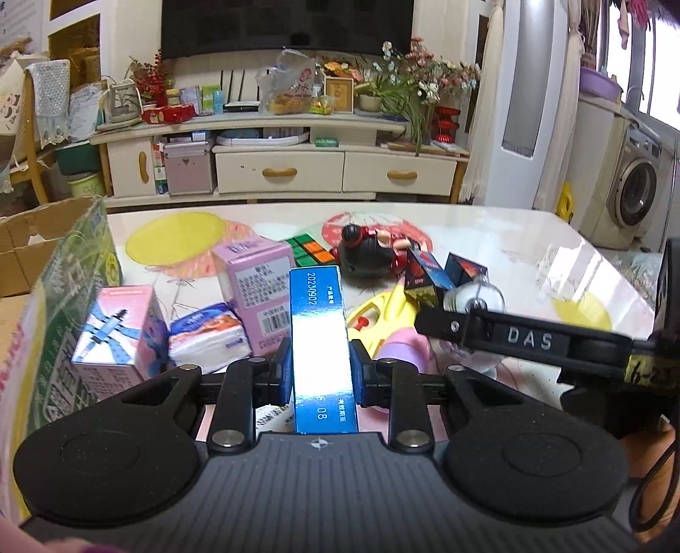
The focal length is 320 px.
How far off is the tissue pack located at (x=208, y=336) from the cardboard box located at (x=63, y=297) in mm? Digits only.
117
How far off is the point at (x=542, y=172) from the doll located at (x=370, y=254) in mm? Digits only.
1362
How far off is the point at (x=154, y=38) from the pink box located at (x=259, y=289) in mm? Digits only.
1566
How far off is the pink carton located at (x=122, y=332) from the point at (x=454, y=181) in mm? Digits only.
1458
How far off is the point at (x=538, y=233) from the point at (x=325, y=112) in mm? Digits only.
1019
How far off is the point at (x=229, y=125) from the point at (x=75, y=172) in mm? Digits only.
814
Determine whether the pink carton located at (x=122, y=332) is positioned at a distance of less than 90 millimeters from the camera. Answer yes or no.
No.
